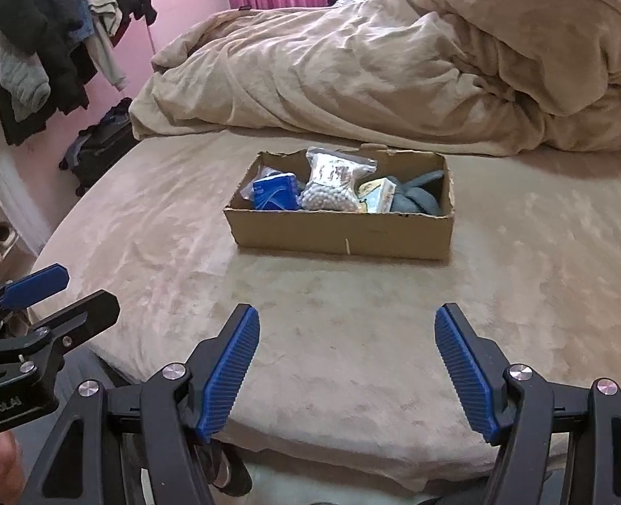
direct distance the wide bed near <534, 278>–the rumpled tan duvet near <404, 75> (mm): 352
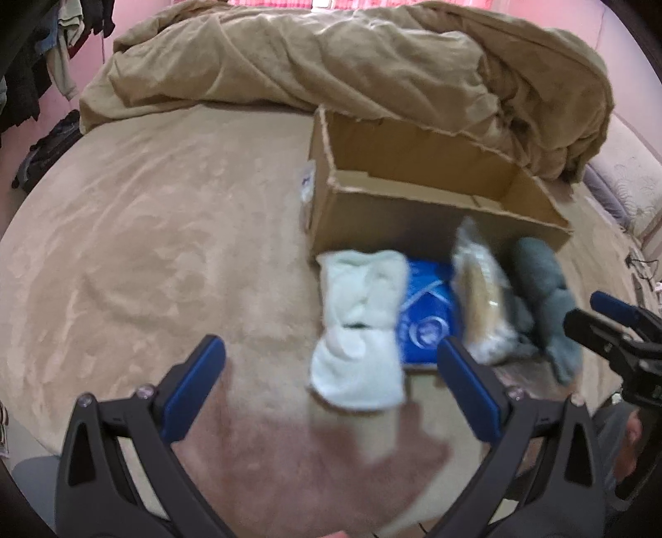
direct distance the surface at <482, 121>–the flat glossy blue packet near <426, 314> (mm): 381
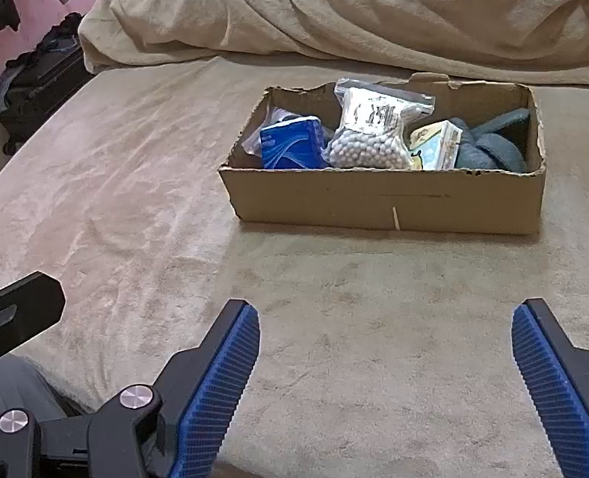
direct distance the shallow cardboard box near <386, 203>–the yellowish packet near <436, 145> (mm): 59
